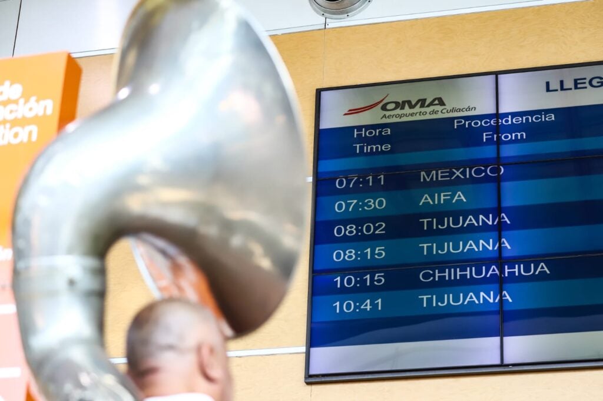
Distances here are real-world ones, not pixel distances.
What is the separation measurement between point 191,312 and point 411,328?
2.36m

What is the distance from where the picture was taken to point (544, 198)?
2.95m

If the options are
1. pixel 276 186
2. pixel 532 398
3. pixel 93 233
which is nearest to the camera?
pixel 93 233

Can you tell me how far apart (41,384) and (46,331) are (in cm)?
3

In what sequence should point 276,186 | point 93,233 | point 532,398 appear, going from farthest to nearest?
point 532,398, point 276,186, point 93,233

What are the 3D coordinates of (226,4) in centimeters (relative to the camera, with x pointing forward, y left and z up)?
(68, 5, 13)

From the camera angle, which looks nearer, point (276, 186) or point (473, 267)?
point (276, 186)

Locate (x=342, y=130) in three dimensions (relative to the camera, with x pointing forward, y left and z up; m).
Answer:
(3.27, -0.13, 0.23)

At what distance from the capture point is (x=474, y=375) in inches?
111

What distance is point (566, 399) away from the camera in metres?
2.76

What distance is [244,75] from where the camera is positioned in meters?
0.65

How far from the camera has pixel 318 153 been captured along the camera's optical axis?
10.7 ft

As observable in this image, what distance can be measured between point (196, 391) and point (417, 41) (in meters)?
2.95

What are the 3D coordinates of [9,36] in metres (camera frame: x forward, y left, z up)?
(3.82, 1.10, 0.62)

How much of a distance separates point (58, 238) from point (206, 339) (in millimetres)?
122

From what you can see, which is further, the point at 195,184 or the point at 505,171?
the point at 505,171

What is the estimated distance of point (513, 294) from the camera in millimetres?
2846

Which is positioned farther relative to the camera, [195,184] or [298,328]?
[298,328]

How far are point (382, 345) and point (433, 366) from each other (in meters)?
0.16

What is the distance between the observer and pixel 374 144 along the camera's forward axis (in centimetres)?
319

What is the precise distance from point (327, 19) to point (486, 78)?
642mm

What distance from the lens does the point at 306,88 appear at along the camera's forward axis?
11.3 feet

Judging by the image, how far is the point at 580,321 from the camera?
109 inches
